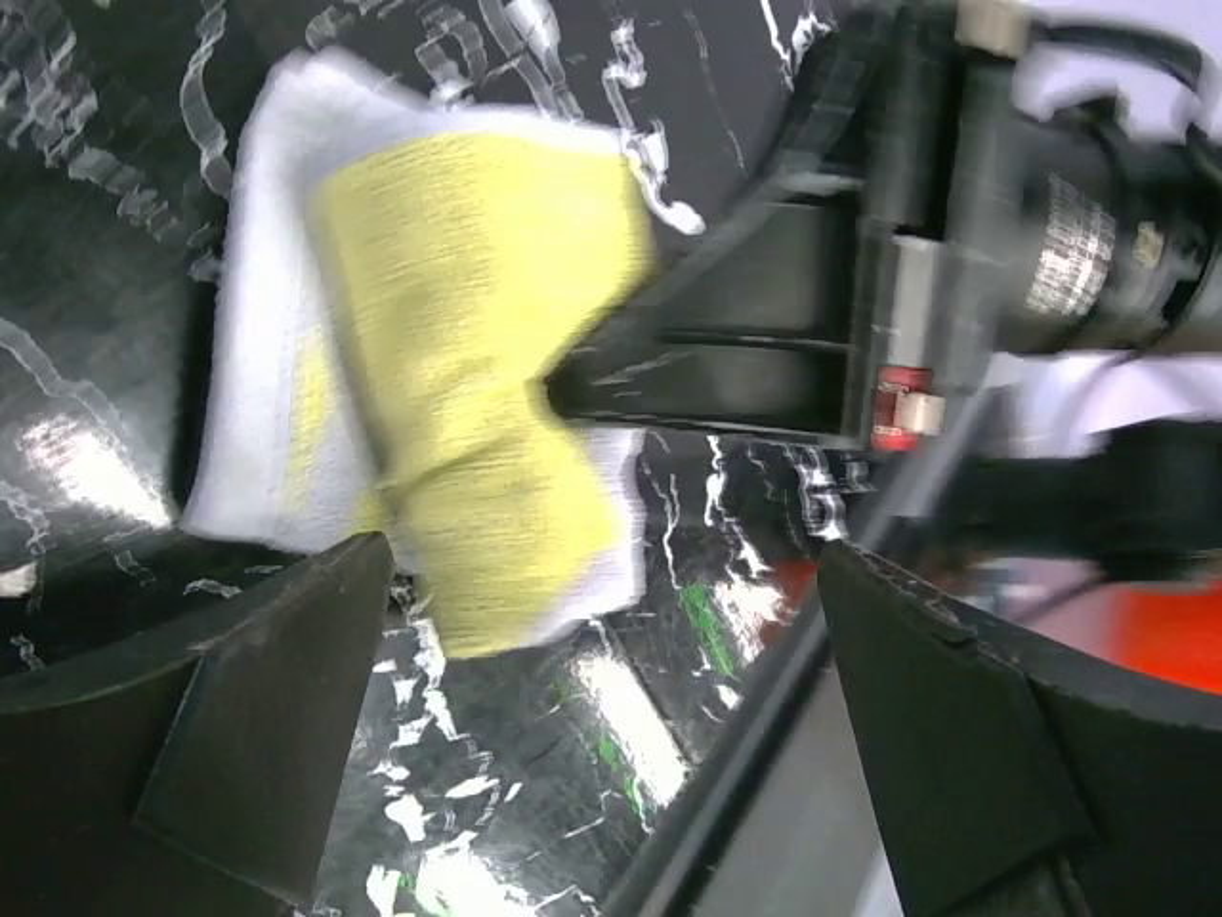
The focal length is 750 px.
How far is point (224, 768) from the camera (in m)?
0.088
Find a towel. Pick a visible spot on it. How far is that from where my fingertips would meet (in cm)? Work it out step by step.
Where the fingertips would meet: at (604, 562), depth: about 14.9 cm
Towel: at (396, 306), depth: about 16.2 cm
Ahead = object depth - fingertip depth = 16.2 - 14.9 = 1.3 cm
Right of the fingertips: about -4.6 cm
Down from the fingertips: about -5.4 cm
Straight-line distance = sqrt(ahead^2 + right^2 + down^2) = sqrt(1.3^2 + (-4.6)^2 + (-5.4)^2) = 7.2 cm
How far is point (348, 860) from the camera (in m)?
0.190
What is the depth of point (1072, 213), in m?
0.168
